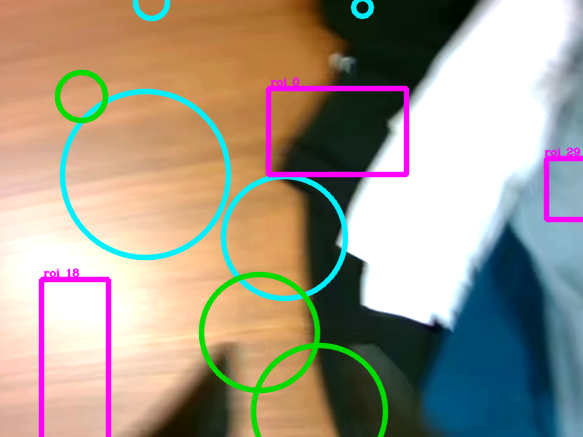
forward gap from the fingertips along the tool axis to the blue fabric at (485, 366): 13 centimetres
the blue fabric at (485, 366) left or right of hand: Right
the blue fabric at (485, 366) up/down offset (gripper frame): Down by 14 centimetres
